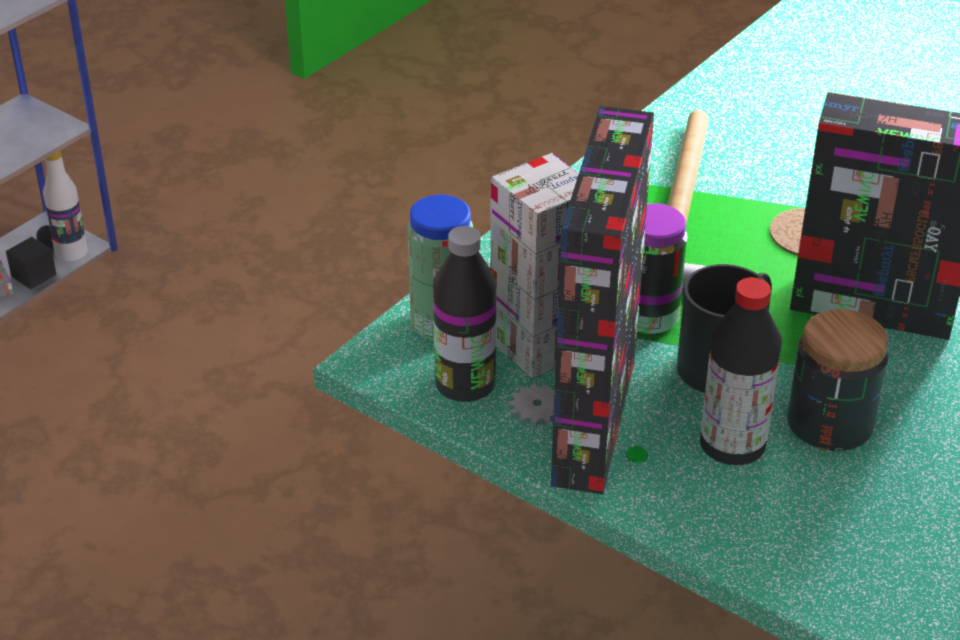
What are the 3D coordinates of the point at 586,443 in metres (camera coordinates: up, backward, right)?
(-0.112, -1.520, 0.096)

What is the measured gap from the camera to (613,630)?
2.466m

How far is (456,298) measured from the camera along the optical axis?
1.574 meters

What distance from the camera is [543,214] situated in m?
1.555

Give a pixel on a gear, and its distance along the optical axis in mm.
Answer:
[528,406], 1638 mm

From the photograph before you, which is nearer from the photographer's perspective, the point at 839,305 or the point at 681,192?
the point at 839,305

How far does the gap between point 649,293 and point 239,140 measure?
192.3 cm

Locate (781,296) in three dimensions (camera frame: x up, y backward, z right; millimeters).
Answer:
(25, -1783, 320)

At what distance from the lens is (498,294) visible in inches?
65.83

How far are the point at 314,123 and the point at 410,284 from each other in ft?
6.150

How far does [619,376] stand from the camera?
5.068 feet

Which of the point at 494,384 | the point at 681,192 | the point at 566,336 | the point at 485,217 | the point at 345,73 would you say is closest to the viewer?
the point at 566,336

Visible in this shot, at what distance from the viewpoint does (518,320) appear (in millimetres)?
1657

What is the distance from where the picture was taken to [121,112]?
139.60 inches

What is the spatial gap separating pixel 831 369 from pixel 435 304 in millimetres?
374

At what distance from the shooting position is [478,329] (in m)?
1.599

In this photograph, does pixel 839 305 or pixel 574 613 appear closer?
pixel 839 305

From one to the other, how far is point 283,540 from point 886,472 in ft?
4.092
